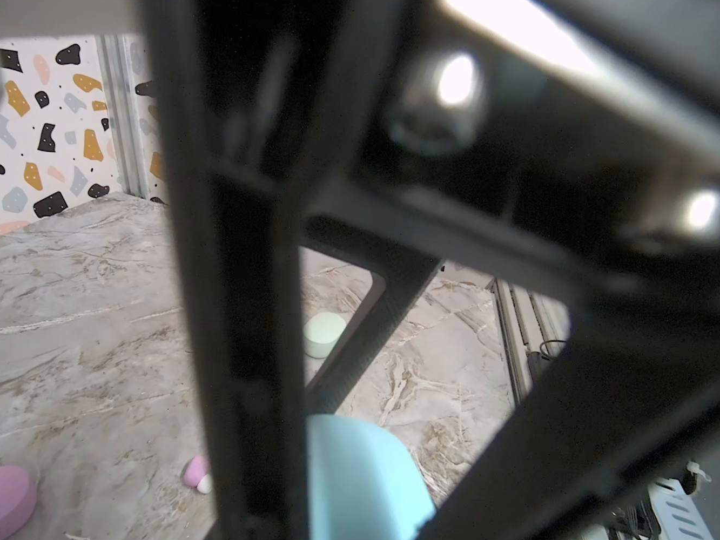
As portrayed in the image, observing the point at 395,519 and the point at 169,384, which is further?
the point at 169,384

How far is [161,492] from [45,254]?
39.8 cm

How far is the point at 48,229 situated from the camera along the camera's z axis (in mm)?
514

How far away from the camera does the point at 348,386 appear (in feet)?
0.362

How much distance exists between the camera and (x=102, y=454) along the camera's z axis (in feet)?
0.833

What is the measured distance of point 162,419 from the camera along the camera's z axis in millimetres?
290

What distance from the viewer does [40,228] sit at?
0.513m

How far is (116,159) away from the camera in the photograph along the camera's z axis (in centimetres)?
68.9

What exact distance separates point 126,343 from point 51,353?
2.59 inches

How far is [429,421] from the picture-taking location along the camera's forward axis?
352 mm

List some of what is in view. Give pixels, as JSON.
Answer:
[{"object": "pink earbud", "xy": [196, 473]}]

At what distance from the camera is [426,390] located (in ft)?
1.267

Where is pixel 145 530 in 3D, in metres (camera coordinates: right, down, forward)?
(-0.146, 0.166, 0.218)

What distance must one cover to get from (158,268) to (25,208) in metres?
0.261

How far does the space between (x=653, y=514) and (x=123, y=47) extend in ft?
2.998

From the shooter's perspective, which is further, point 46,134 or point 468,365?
point 46,134

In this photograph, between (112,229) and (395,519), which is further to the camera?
(112,229)

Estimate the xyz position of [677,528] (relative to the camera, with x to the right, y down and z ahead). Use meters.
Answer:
(0.263, 0.202, 0.306)
